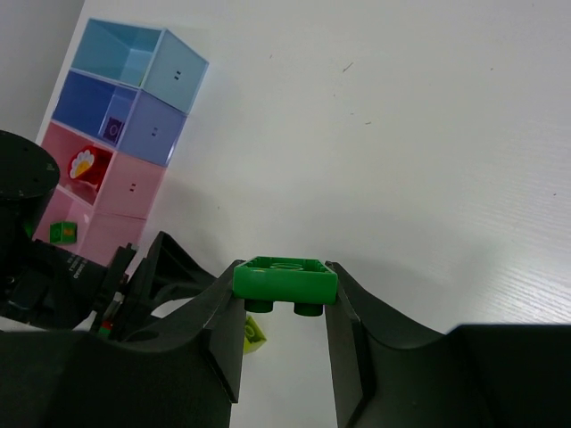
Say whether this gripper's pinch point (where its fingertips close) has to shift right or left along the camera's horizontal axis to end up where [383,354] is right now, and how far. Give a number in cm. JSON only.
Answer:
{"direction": "right", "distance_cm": 1.8}

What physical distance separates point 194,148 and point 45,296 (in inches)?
10.07

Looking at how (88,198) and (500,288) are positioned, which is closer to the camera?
(500,288)

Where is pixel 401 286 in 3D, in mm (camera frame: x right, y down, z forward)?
(96, 60, 307)

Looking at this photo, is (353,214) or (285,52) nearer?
(353,214)

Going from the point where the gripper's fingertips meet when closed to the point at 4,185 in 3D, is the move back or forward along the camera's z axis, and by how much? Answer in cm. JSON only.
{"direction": "forward", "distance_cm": 4.7}

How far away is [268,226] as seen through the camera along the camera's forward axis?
0.38m

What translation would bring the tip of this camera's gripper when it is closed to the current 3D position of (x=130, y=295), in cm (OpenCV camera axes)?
(-10.9, 3.2, 9.3)

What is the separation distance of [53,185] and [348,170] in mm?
243

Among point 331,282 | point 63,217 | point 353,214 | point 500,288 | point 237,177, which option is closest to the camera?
point 331,282

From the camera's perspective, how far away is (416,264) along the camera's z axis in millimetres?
304

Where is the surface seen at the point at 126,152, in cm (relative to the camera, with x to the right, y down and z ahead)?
(-19.3, -7.7, 40.6)

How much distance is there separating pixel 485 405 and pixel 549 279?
0.29 metres

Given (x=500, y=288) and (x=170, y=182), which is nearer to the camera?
(x=500, y=288)

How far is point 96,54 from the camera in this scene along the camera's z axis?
0.49 m

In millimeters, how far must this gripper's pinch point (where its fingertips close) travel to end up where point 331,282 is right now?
44

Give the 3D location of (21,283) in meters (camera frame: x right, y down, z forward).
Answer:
(-0.181, 0.043, 0.232)

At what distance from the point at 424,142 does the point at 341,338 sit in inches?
10.35

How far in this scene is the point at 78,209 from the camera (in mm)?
527

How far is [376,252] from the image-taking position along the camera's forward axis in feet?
1.05

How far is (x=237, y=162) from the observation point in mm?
410

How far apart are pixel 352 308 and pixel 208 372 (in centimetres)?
3.9

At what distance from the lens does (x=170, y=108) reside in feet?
1.42

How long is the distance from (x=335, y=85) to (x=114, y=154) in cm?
25.9

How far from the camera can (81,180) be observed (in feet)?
1.61

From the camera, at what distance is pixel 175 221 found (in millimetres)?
441

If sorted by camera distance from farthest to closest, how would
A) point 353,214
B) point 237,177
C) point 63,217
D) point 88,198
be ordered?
1. point 63,217
2. point 88,198
3. point 237,177
4. point 353,214
